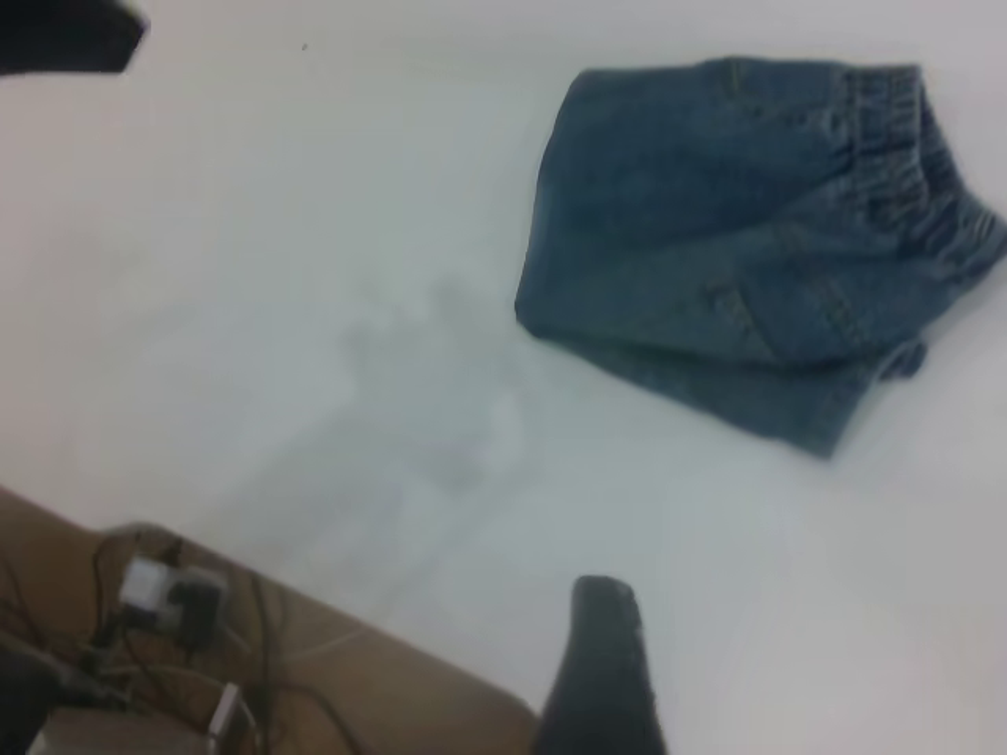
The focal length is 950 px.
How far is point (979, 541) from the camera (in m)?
0.545
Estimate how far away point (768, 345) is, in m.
0.620
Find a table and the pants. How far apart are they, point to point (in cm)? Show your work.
Table: at (315, 236), depth ~ 78.2 cm
Pants: at (738, 268), depth ~ 63.1 cm
Gap in the image plane ~ 31.0 cm
Depth gap = 78.2 - 63.1 = 15.1 cm
Total distance = sqrt(gap in the image plane**2 + depth gap**2) = sqrt(31.0**2 + 15.1**2) = 34.5 cm
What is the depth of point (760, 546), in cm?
58.2
